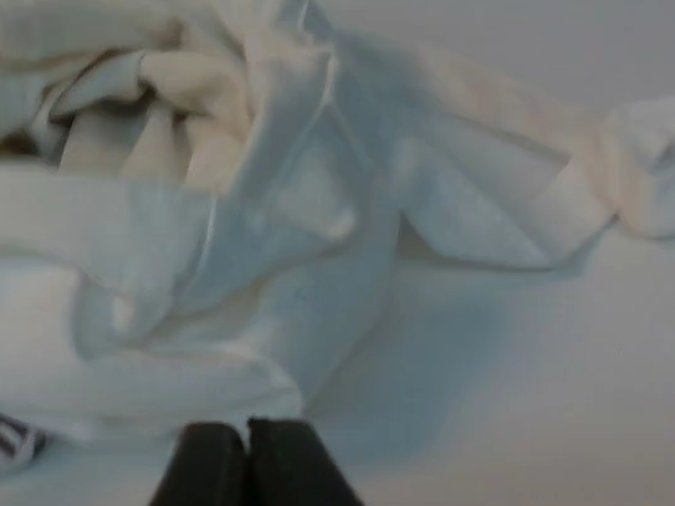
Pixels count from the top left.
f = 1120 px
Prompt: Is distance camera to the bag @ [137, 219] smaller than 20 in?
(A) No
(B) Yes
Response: (B)

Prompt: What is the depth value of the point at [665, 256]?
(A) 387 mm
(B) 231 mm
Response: (A)

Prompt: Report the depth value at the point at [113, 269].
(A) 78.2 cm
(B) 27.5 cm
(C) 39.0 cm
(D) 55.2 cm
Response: (B)

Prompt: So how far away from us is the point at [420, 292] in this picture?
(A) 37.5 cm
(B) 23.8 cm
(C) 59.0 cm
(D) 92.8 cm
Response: (A)

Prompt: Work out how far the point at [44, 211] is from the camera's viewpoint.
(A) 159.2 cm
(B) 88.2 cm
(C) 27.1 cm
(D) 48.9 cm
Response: (C)

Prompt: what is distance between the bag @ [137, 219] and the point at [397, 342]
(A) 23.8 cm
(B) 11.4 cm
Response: (B)

